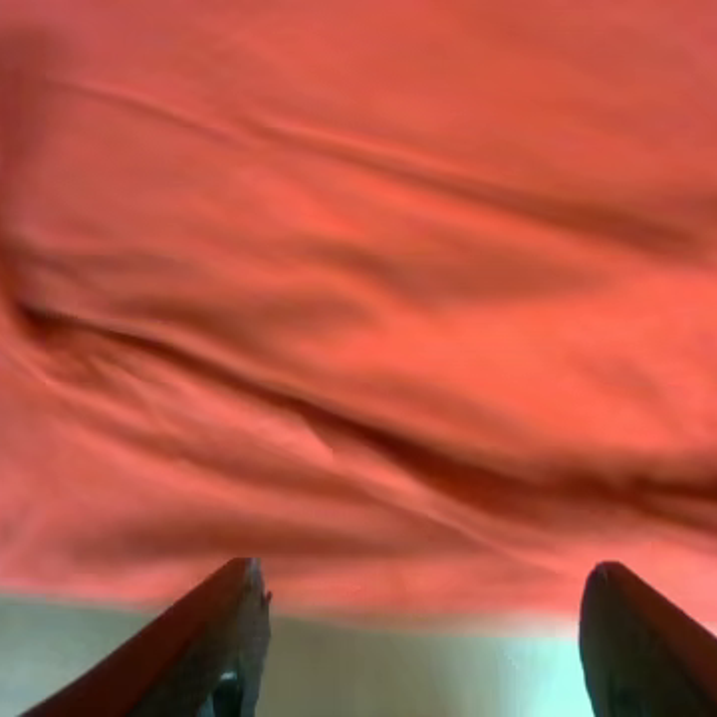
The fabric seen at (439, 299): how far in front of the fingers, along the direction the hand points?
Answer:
0.162 m.
